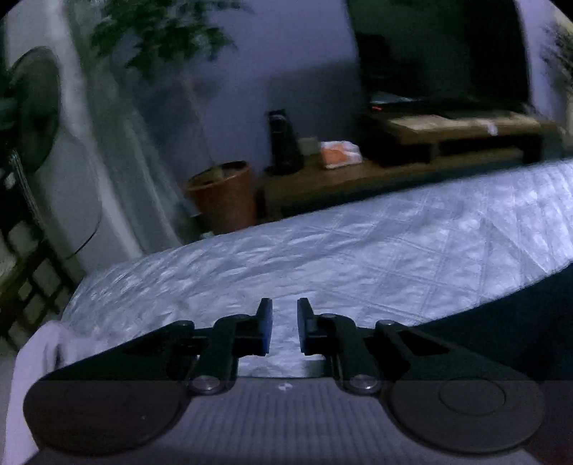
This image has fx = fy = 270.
Input: Report the depth value at the point at (410, 194). [inches] Just the number.
Output: 13.9
Input: Report the depth value at the quilted silver bedspread near (358, 243). [inches] Just the number.
Output: 11.2
Input: Report the depth value at the point at (375, 202). [inches] Just the number.
Output: 13.9
Input: Report the depth value at the point at (343, 123). [inches] Just the number.
Output: 40.3
Input: Report the depth value at the point at (244, 248). [inches] Just the number.
Output: 12.9
Input: Report the depth value at the point at (422, 114). [inches] Just the number.
Output: 32.9
Input: From the camera's point of view, how much farther is the point at (222, 117) than the point at (170, 223)? [inches] Just the number.
Output: 6.8
Input: I'd like to know the distance between the point at (410, 194) and the quilted silver bedspread near (358, 243). [inches] Just the number.
Output: 5.5
